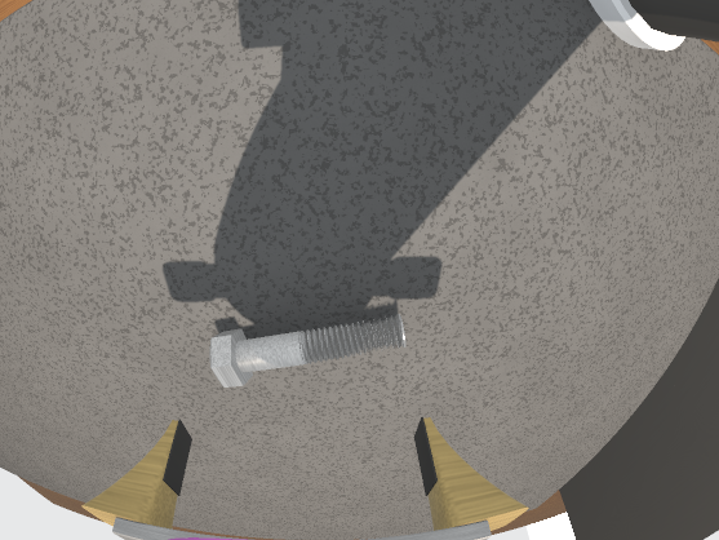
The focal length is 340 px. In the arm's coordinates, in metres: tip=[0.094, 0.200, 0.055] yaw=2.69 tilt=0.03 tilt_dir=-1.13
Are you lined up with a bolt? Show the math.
Bolt: at (297, 348)
Where the gripper would land: (308, 293)
Gap right in the picture ≈ -0.006 m
Gap up in the picture ≈ -0.021 m
Picture right, in the arm's axes = (cos(yaw), sin(yaw)) = (cos(2.69), sin(2.69)) = (-0.900, 0.436)
Picture up, in the arm's axes = (-sin(yaw), cos(yaw)) = (-0.436, -0.900)
Move = gap right · picture right + gap up · picture up = -0.006 · (-0.900, 0.436) + (-0.021) · (-0.436, -0.900) = (0.015, 0.016) m
Target = tip + move = (0.094, 0.200) + (0.015, 0.016) = (0.109, 0.216) m
Length of the move = √(0.015² + 0.016²) = 0.022 m
Lined up (within 0.02 m)? 0.022 ≥ 0.02, so no
